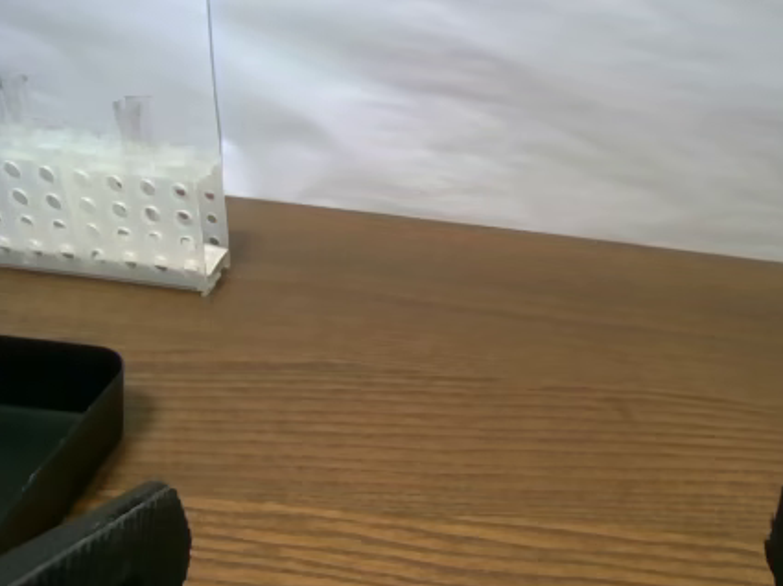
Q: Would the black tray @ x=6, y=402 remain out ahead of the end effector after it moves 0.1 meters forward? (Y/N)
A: Y
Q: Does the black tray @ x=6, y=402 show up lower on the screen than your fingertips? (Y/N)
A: N
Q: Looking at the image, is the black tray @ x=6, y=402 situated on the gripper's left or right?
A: left
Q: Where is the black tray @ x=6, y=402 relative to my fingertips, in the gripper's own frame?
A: left: 0.259 meters; down: 0.113 meters; forward: 0.192 meters
